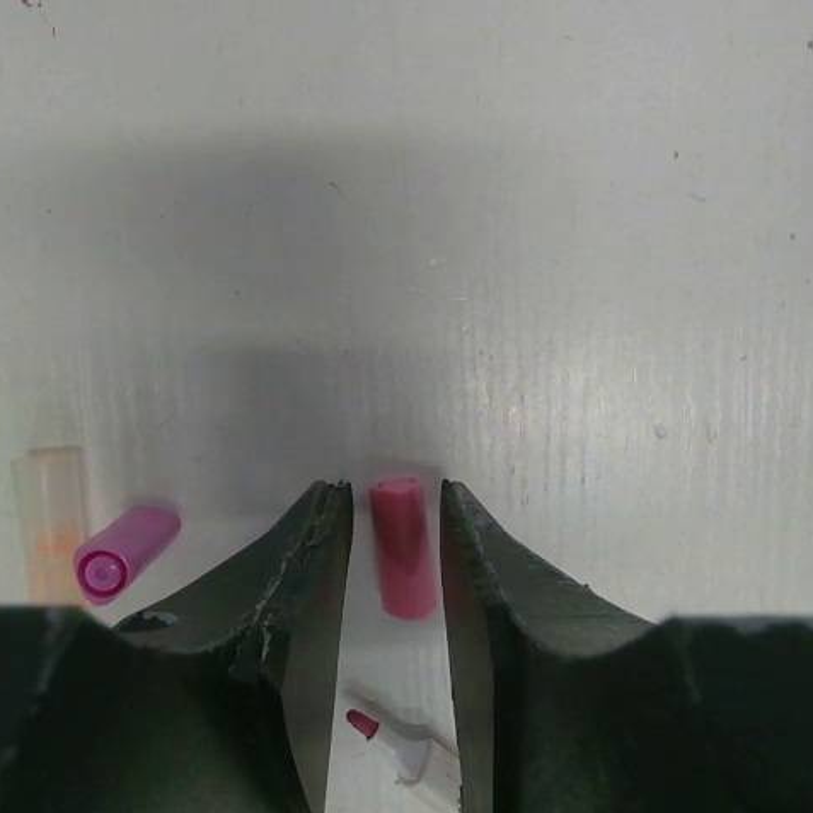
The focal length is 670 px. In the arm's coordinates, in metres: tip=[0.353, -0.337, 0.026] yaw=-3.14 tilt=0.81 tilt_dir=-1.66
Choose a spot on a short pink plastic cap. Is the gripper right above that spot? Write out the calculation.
Short pink plastic cap: pixel (404, 553)
Going straight down, the gripper lands at: (393, 496)
Offset right in the image: about 0.003 m
Offset up in the image: about -0.012 m
Image right, in the arm's axes = (cos(yaw), sin(yaw)) = (cos(-3.14), sin(-3.14)) = (-1.000, -0.002)
Image up, in the arm's axes = (-sin(yaw), cos(yaw)) = (0.002, -1.000)
Move = offset right * image right + offset up * image up = 0.003 * (-1.000, -0.002) + (-0.012) * (0.002, -1.000) = (-0.003, 0.012) m
Target = tip + move = (0.353, -0.337) + (-0.003, 0.012) = (0.350, -0.325) m
Distance to move = sqrt((-0.003)^2 + 0.012^2) = 0.012 m
Lined up (within 0.02 m)? 0.012 < 0.02, so yes
